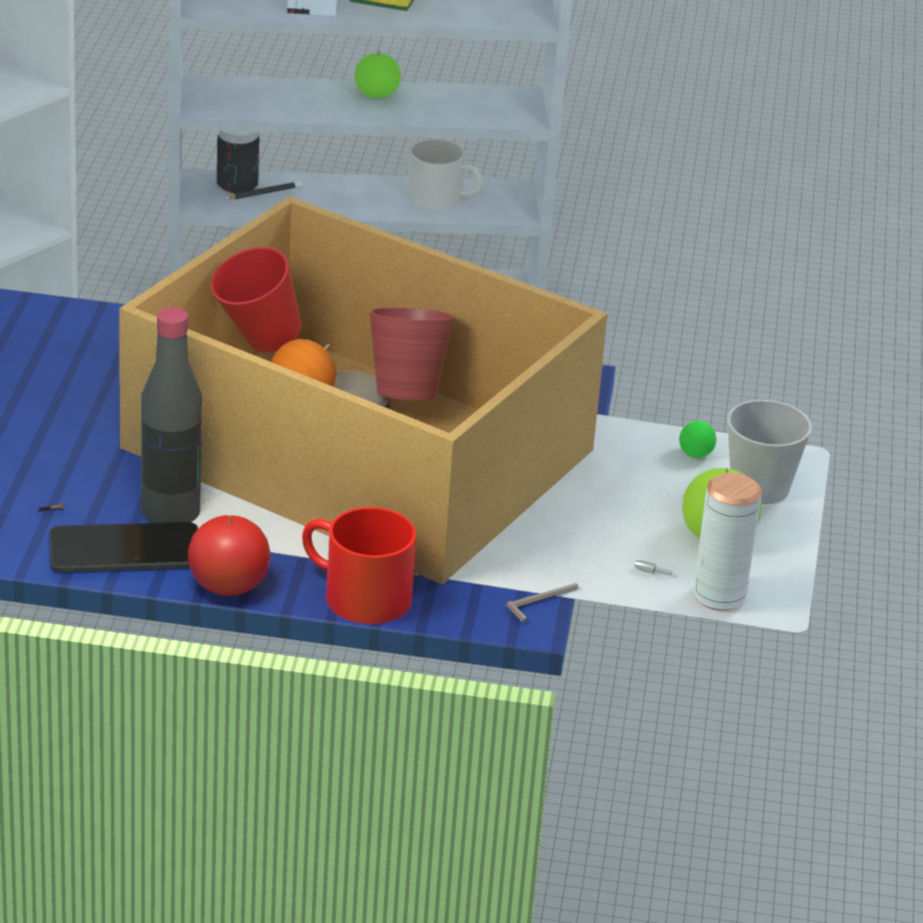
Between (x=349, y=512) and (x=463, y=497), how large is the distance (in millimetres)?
114

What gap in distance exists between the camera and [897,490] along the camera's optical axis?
4368 millimetres

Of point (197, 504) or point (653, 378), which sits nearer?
point (197, 504)

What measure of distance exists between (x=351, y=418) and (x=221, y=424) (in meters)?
0.169

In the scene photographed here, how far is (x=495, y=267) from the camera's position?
15.901 ft

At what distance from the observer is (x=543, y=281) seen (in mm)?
4649

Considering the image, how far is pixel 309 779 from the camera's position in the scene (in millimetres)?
2534

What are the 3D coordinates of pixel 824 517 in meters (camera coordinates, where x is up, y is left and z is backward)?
(-0.082, -0.536, -4.298)

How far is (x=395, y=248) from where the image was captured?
3.106 m

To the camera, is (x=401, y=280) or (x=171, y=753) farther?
(x=401, y=280)

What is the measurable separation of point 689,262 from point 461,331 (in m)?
1.842

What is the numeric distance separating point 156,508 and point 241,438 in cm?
11.0

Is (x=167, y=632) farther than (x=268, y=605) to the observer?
Yes

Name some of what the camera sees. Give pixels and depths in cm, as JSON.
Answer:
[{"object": "ball", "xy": [698, 439], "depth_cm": 307.3}, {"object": "cup", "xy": [258, 297], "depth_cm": 309.9}]

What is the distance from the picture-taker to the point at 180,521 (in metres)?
2.933

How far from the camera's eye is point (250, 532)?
2.818 metres

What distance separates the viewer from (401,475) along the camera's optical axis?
9.333 feet

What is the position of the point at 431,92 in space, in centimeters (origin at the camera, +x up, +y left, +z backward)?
(58.0, 4.7, -458.2)
